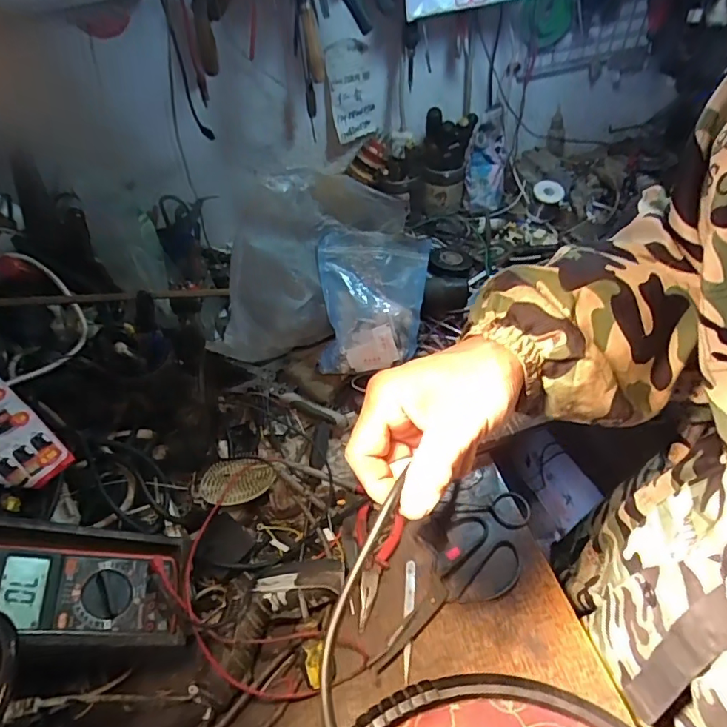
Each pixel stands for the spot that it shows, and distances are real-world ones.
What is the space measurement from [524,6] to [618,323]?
2.444 feet

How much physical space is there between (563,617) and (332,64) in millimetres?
884

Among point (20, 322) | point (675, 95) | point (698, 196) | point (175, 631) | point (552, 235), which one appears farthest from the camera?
point (675, 95)

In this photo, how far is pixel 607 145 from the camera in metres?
1.068

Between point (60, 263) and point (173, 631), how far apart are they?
0.509 meters

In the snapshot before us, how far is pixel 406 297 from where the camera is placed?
0.712m

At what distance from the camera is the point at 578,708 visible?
1.298ft

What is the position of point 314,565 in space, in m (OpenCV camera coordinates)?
(-0.053, 0.219, 0.559)

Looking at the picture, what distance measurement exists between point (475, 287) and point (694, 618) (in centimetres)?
56.5

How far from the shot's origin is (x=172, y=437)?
0.724m

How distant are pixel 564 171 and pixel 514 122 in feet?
0.425

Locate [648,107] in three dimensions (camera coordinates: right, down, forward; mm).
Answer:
(570, -511, 1031)

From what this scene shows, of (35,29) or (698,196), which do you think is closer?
(698,196)

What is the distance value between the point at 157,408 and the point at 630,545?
618 millimetres

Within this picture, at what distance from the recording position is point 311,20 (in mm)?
772

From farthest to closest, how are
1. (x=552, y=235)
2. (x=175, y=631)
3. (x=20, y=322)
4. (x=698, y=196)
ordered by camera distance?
(x=552, y=235)
(x=20, y=322)
(x=175, y=631)
(x=698, y=196)

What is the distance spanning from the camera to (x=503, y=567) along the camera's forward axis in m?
0.590

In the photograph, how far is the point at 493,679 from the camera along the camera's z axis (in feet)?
1.363

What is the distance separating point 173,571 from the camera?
1.749 feet

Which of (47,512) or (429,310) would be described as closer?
(47,512)

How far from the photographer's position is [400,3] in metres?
0.763

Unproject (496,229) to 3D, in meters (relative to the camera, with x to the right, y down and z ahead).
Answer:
(0.242, -0.245, 0.940)

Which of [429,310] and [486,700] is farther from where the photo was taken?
[429,310]
